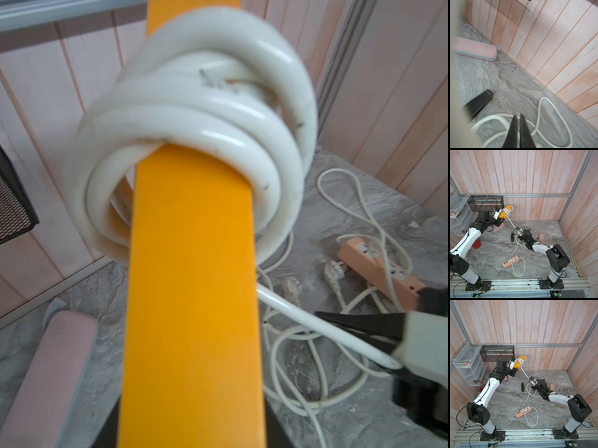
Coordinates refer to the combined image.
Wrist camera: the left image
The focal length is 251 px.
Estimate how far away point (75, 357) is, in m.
0.356
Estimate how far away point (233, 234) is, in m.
0.061
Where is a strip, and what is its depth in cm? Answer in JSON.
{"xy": [191, 272], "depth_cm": 5.9}
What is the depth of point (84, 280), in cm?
46.4
